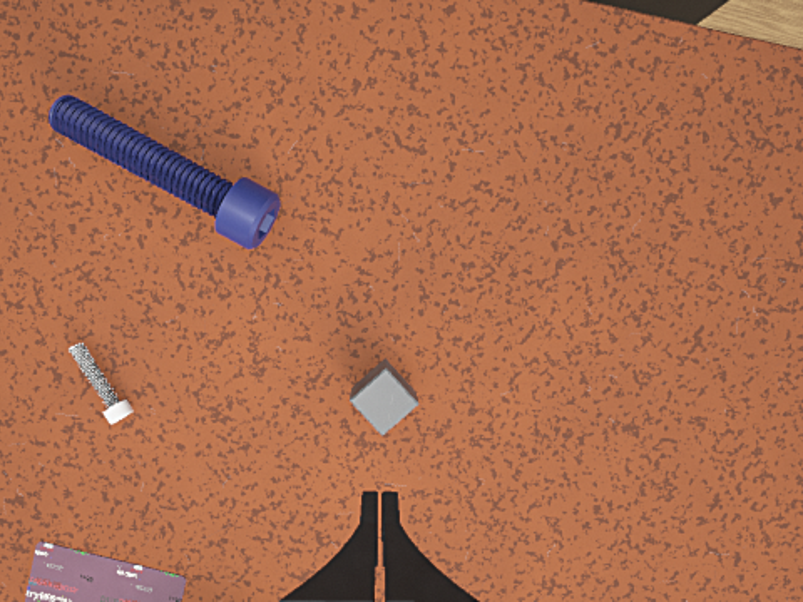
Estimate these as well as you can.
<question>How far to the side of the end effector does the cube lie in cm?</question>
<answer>right: 0.2</answer>
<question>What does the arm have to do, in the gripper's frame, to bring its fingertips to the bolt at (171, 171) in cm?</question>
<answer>left: 9.9, then up: 11.2, then forward: 9.5</answer>
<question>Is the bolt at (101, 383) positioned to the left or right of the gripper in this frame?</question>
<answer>left</answer>
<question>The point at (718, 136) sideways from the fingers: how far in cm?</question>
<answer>right: 17.4</answer>
